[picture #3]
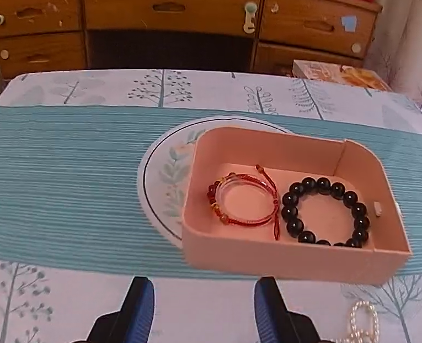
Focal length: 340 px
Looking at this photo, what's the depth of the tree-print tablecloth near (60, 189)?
The scene depth at the tree-print tablecloth near (60, 189) is 29.9 centimeters.
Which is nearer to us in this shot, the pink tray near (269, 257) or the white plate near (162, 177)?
Comparing the pink tray near (269, 257) and the white plate near (162, 177), the smaller distance from the camera belongs to the pink tray.
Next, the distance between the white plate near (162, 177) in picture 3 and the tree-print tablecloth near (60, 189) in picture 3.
Going straight from the white plate near (162, 177) in picture 3 to the tree-print tablecloth near (60, 189) in picture 3 covers 9.9 centimeters.
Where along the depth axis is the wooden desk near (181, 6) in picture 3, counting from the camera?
The distance from the camera to the wooden desk near (181, 6) in picture 3 comes out to 82.8 centimeters.
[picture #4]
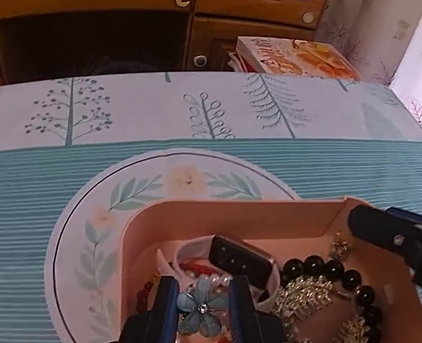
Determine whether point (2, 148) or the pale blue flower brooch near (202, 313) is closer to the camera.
Between point (2, 148) and the pale blue flower brooch near (202, 313), the one that comes first in depth is the pale blue flower brooch near (202, 313).
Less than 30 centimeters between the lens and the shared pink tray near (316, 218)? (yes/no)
yes
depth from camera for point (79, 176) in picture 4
In camera coordinates, point (79, 176) in picture 4 has a depth of 24.9 centimeters.
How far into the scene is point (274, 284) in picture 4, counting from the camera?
From the lens, point (274, 284) in picture 4 is about 18.2 centimeters away.
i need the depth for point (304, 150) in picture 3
Looking through the camera, point (304, 150) in picture 3 is about 32.0 centimeters away.
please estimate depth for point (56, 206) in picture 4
Seen from the camera, point (56, 206) in picture 4 lies at a depth of 22.9 centimeters.
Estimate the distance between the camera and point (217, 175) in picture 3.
The z-distance from the camera to point (217, 175) in picture 3 is 32.5 centimeters.
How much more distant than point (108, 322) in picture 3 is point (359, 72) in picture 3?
The depth gap between point (108, 322) in picture 3 and the farther point (359, 72) in picture 3 is 70.4 centimeters.
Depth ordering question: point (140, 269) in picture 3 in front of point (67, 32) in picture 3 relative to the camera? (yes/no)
yes
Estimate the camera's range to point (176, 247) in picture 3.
Point (176, 247) in picture 3 has a depth from the camera of 26.6 centimeters.
